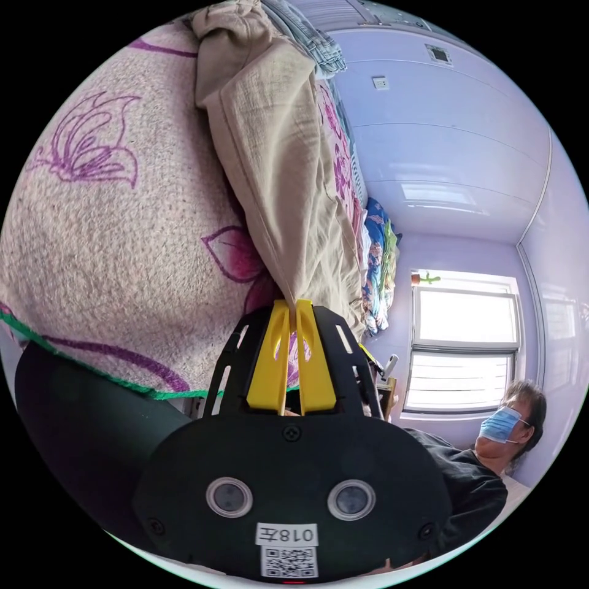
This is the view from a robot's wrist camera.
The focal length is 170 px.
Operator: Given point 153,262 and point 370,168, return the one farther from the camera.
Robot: point 370,168
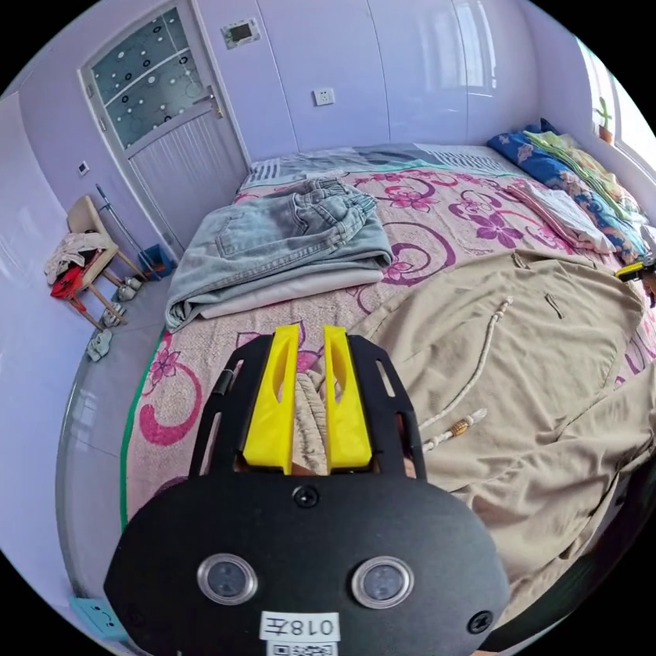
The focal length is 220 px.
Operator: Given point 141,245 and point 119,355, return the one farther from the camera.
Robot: point 141,245
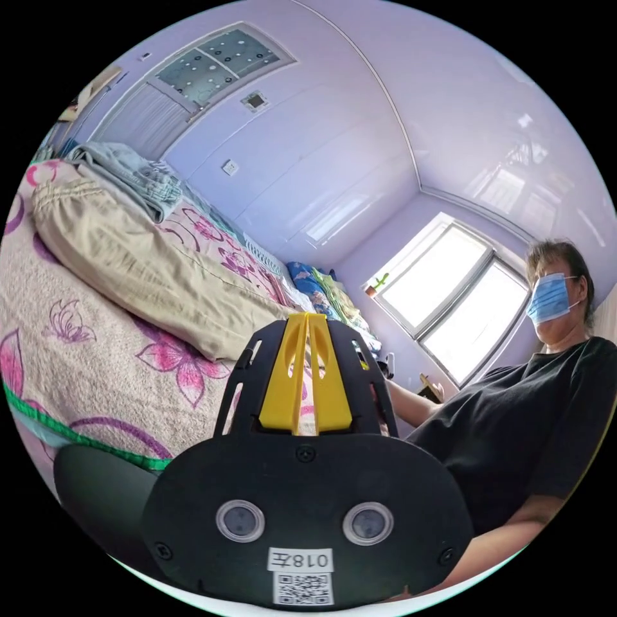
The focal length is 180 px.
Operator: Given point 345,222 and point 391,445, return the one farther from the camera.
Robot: point 345,222
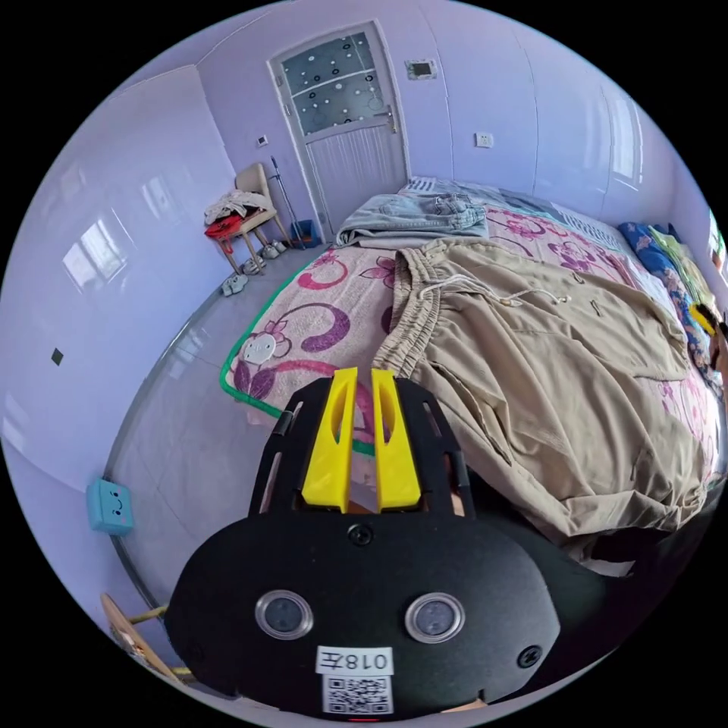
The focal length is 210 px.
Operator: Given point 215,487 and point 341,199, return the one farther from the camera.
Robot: point 341,199
